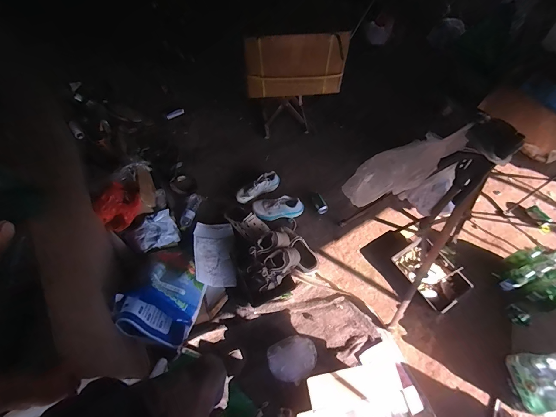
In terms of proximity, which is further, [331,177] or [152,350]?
[331,177]

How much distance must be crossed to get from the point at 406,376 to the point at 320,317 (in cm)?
41.6

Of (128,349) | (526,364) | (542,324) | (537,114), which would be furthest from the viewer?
(537,114)

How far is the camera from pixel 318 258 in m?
1.544

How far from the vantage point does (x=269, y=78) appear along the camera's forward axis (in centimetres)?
143.3

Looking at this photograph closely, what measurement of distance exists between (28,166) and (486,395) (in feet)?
6.701

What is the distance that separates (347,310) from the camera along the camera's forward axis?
1.398 metres

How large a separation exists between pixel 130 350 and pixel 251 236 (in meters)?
0.728

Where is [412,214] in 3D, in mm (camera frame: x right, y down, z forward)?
(718, 32, 1630)

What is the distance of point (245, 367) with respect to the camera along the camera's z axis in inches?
49.94

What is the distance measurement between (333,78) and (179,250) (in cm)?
112.7

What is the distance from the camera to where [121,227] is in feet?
4.917

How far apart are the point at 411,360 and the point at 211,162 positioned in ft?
4.957

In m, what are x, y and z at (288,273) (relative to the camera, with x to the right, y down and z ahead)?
(0.049, 0.300, 1.402)

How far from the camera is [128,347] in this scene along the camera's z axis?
1031 mm

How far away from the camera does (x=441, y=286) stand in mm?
1429

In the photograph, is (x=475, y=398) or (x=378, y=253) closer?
(x=475, y=398)

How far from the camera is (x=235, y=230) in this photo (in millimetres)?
1586

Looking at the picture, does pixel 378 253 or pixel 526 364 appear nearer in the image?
pixel 526 364

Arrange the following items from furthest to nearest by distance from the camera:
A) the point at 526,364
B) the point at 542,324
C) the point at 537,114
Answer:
the point at 537,114 > the point at 542,324 > the point at 526,364

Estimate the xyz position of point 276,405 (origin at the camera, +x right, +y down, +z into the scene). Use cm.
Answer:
(-0.6, 78.1, 120.9)

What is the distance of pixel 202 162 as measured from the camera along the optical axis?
192.9cm

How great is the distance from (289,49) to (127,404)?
54.77 inches
